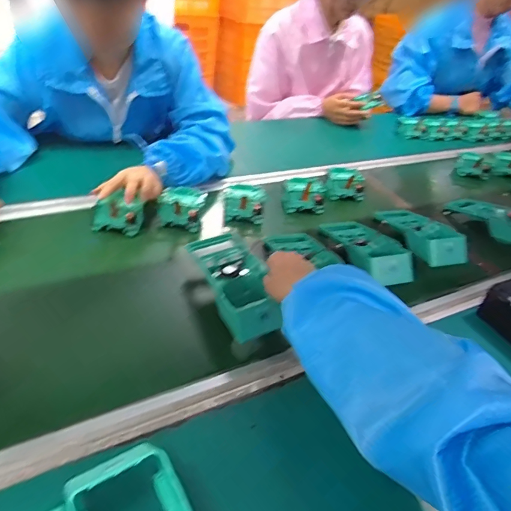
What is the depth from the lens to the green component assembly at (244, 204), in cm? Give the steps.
Edges: (223, 200), (265, 200)
Real size across the view ≈ 8.1 cm
Size in the image = 265 - 223 = 42 px
Focal length ≈ 430 px
Depth = focal length * real size / size in the image = 430 * 8.1 / 42 = 82.9 cm
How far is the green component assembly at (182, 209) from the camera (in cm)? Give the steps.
Edges: (157, 203), (205, 203)
Real size across the view ≈ 8.6 cm
Size in the image = 205 - 157 = 48 px
Depth = focal length * real size / size in the image = 430 * 8.6 / 48 = 77.0 cm
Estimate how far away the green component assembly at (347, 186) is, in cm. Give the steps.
Edges: (325, 184), (364, 184)
Real size across the view ≈ 8.5 cm
Size in the image = 364 - 325 = 39 px
Depth = focal length * real size / size in the image = 430 * 8.5 / 39 = 93.7 cm
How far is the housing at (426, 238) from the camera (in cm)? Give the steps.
Edges: (381, 211), (465, 263)
Real size across the view ≈ 18.2 cm
Size in the image = sqrt((465 - 381)^2 + (263 - 211)^2) = 99 px
Depth = focal length * real size / size in the image = 430 * 18.2 / 99 = 79.1 cm
